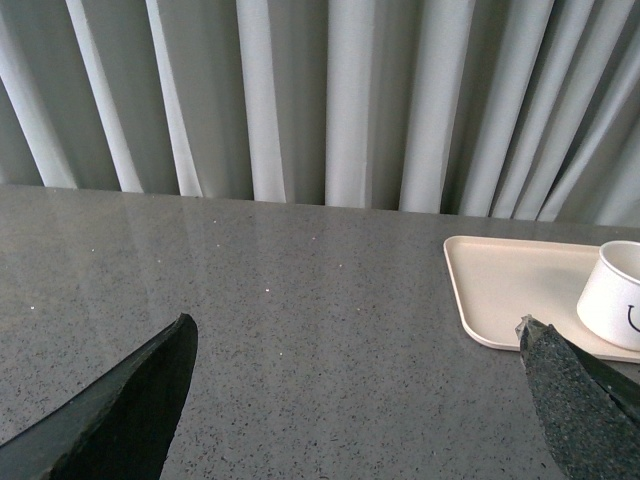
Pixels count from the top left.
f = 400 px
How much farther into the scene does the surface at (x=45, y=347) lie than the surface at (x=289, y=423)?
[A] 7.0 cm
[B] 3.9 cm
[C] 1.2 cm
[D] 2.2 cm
[A]
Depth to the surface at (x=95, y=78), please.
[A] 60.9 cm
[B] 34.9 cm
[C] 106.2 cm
[A]
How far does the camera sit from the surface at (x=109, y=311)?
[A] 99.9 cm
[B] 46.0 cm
[B]
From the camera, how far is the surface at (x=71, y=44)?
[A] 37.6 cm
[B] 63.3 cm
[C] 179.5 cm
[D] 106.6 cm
[B]
